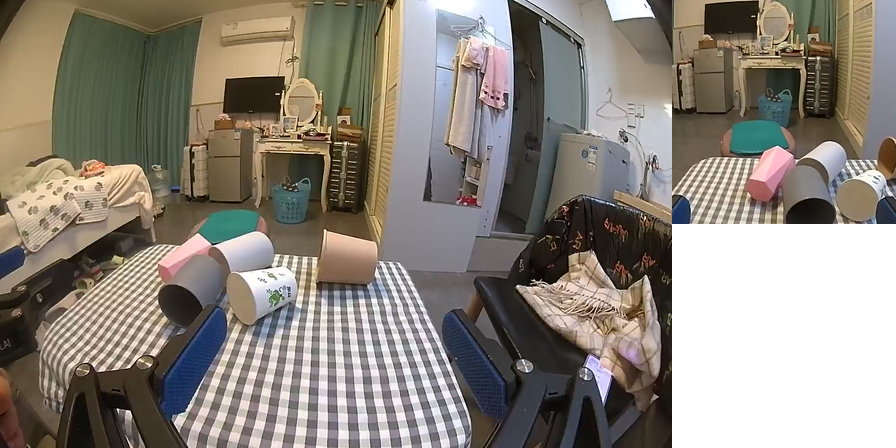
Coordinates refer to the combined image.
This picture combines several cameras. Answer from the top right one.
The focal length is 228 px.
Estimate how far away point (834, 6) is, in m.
2.50
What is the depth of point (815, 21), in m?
2.60
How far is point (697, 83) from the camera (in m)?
2.61
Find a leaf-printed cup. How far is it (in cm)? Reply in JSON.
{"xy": [860, 193], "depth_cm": 31.4}
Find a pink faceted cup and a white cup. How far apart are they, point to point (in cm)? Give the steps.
Pink faceted cup: at (770, 177), depth ≈ 37.1 cm
White cup: at (825, 160), depth ≈ 39.1 cm
Offset across the image ≈ 9.8 cm
Depth offset = 39.1 - 37.1 = 2.0 cm
Distance = √(offset across the image² + depth offset²) = √(9.8² + 2.0²) = 10.0 cm
